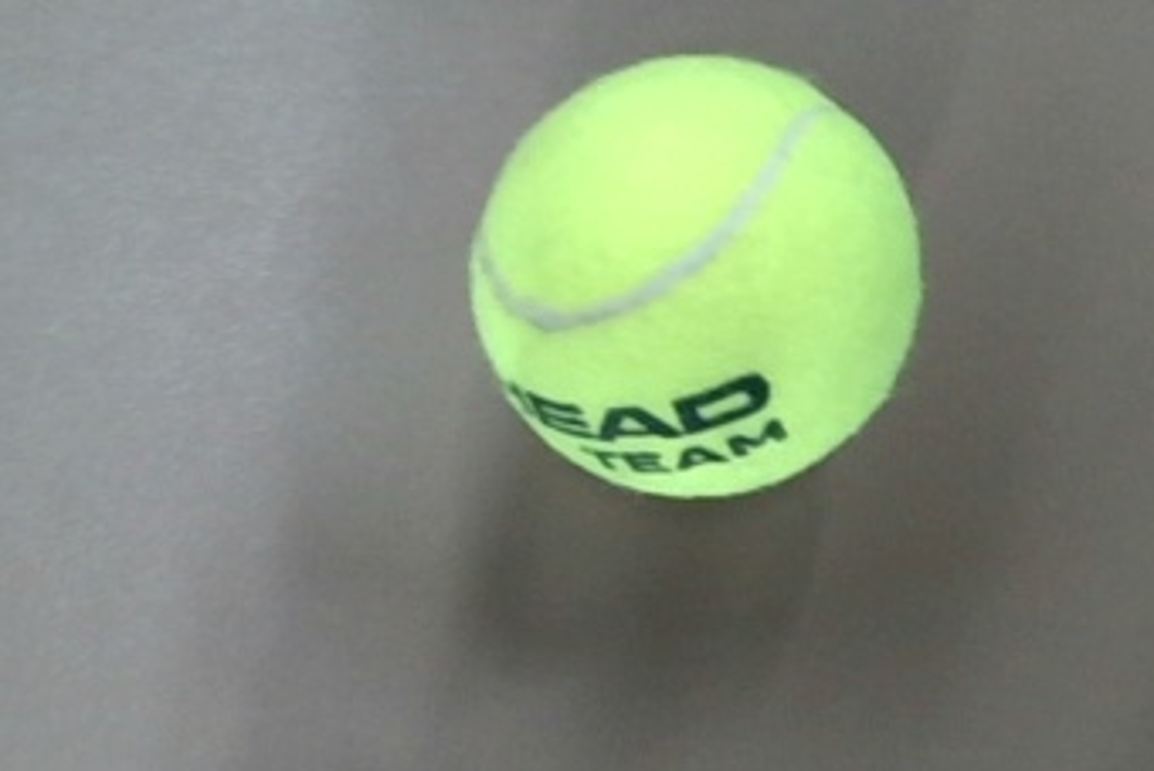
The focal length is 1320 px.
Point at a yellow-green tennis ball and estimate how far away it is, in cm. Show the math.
Location: (700, 249)
Endpoints: (473, 276), (918, 276)
Size in the image = 918 - 473 = 445 px
Actual size ~ 6.3 cm
Distance = focal length * actual size / size in the image = 1320 * 6.3 / 445 = 18.7 cm
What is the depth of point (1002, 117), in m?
0.227
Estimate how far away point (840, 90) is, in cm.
22.6
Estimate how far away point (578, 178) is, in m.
0.182
